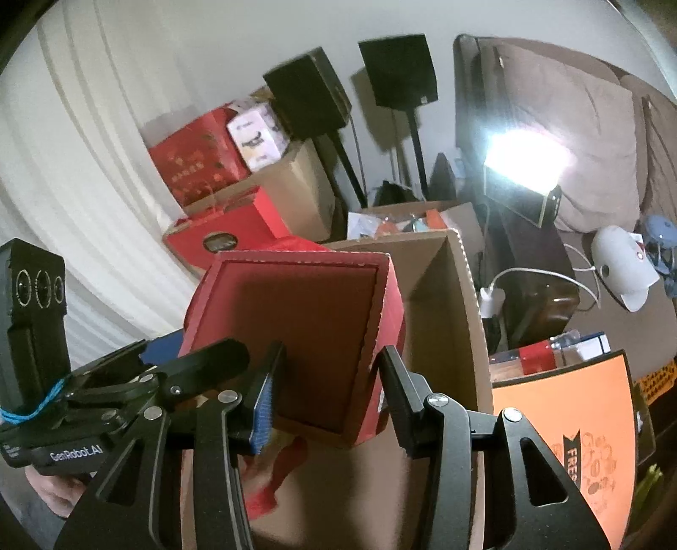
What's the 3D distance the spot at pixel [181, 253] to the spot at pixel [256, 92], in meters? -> 0.544m
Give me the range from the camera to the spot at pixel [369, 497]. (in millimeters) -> 190mm
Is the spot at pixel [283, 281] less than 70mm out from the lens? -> Nope
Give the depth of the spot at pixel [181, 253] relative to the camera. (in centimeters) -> 68.7cm
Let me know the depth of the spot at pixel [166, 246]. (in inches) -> 26.1in
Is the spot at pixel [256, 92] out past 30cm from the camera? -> Yep
